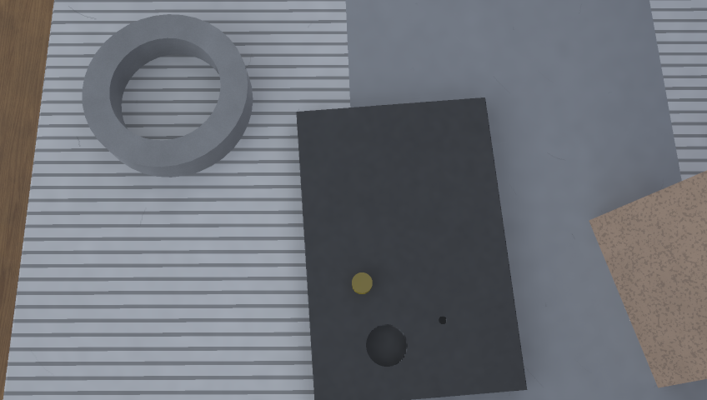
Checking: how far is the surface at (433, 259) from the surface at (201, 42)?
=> About 22.0 cm.
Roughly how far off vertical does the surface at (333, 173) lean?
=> About 90 degrees.
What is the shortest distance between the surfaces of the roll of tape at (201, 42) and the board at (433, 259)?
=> About 3.4 cm.
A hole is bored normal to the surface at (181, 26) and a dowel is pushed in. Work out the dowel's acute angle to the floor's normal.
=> About 0 degrees.
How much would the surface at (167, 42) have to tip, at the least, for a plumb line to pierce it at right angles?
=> About 90 degrees.
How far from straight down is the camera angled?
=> About 15 degrees.
